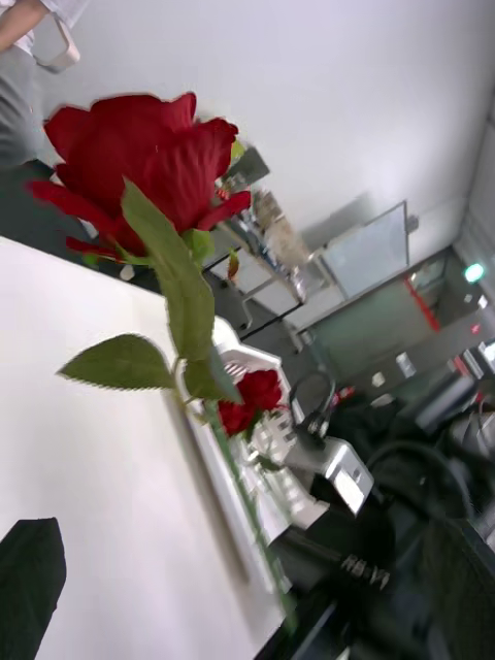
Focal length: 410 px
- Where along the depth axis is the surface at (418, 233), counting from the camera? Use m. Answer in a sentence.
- That's 4.68 m.
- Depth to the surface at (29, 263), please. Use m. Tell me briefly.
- Close to 0.50 m.
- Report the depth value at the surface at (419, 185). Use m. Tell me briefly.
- 3.86 m from the camera.
